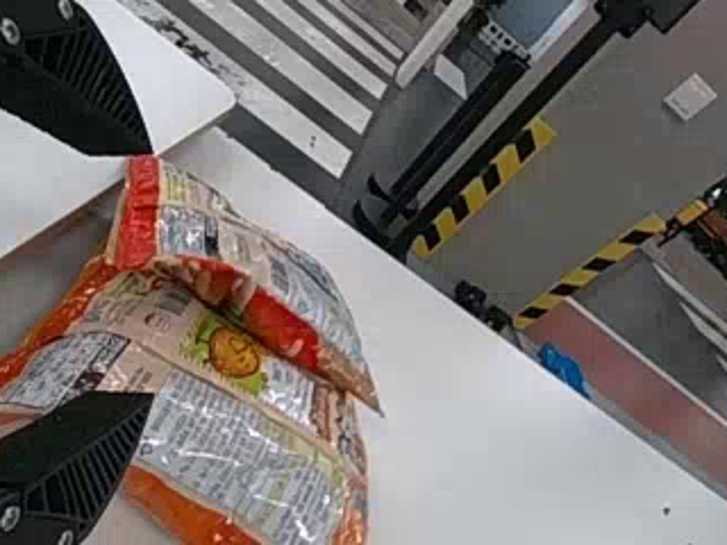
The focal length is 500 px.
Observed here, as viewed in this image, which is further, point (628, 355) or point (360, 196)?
point (628, 355)

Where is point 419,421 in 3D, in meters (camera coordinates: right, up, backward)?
(0.048, -0.132, -0.444)

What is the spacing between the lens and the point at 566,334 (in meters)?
2.99

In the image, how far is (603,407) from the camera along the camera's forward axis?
263.4 centimetres

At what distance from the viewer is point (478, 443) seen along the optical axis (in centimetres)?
47.5

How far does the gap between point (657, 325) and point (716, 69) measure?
319.3cm

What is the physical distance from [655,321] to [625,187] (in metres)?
2.96

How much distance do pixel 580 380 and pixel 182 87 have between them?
2.39 meters

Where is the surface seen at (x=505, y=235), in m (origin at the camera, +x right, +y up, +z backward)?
(0.625, 0.167, -2.256)

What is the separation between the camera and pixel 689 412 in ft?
11.38

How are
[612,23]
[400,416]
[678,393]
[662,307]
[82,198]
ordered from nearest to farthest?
[82,198]
[400,416]
[612,23]
[678,393]
[662,307]

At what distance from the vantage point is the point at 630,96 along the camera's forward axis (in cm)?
191.9

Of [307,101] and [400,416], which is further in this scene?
[307,101]

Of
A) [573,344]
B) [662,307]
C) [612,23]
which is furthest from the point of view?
[662,307]

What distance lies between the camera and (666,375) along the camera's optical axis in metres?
3.70

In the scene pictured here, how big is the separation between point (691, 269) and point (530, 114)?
6627mm

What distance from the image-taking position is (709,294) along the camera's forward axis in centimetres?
679.5

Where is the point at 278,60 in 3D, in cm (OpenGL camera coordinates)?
(-53.6, 132.4, -302.5)

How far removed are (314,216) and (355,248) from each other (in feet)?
0.20

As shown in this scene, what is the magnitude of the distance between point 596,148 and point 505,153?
1.125 feet

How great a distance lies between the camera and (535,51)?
517.44 inches

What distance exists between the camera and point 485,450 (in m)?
0.47
